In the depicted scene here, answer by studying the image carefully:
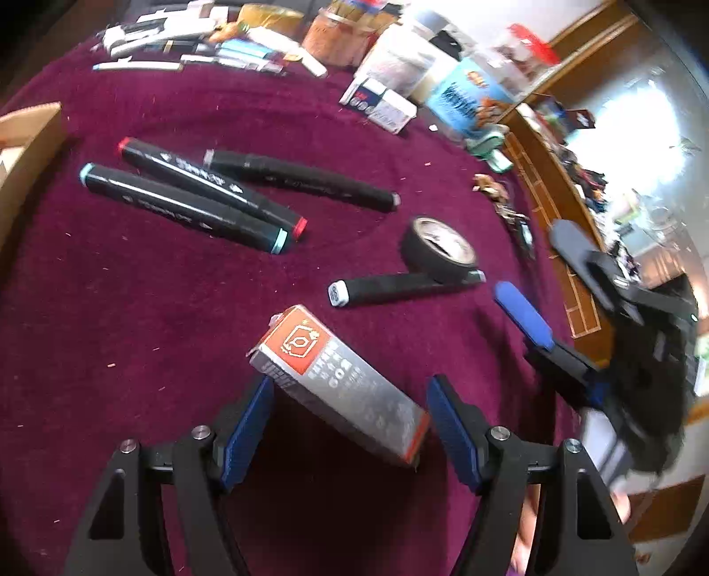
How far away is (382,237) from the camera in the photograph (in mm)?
193

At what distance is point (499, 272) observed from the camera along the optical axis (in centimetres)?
26.3

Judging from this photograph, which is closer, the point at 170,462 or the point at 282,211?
the point at 170,462

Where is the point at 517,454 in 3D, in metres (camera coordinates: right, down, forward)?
(0.051, 0.045, 0.062)

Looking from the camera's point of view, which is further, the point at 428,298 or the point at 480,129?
the point at 480,129

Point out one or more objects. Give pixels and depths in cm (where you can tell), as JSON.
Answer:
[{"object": "pale cap", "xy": [339, 294], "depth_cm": 14.6}, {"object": "maroon cloth", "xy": [133, 310], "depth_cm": 10.1}, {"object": "cardboard tray", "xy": [31, 142]}]

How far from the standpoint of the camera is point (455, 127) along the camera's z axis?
304 mm

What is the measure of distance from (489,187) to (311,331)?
327 mm

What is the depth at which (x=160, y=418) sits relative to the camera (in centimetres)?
9.3

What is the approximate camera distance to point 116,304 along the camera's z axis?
97 mm

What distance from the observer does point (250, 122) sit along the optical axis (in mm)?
174

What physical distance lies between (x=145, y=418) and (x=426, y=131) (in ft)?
1.363

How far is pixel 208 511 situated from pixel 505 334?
0.860 feet

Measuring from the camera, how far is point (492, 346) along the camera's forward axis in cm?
21.5

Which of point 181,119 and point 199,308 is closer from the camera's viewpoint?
point 199,308

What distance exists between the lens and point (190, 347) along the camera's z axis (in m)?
0.111

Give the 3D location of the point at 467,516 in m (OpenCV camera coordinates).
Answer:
(0.088, 0.159, 0.145)

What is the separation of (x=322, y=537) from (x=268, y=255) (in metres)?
0.158
